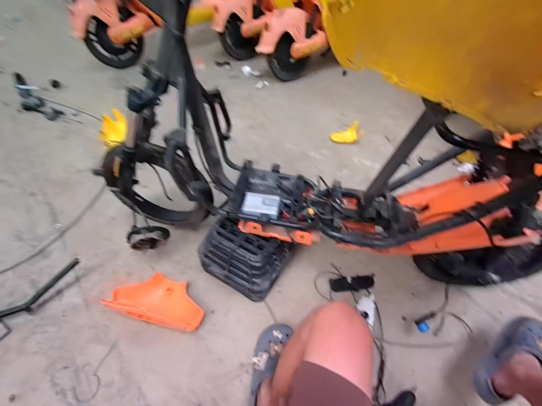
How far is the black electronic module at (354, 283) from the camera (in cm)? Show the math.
Edges: (329, 285), (374, 282)
Actual span ≈ 15.9 cm
Span in pixels = √((374 − 329)² + (285 − 282)²) = 45 px
Focal length ≈ 260 px
Distance from the camera = focal length × actual span / span in pixels = 260 × 15.9 / 45 = 91.9 cm
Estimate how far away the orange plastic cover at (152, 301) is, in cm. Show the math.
Edges: (114, 289), (204, 316)
Actual span ≈ 29.7 cm
Span in pixels = √((204 − 114)² + (316 − 289)²) = 94 px
Distance from the camera = focal length × actual span / span in pixels = 260 × 29.7 / 94 = 82.1 cm
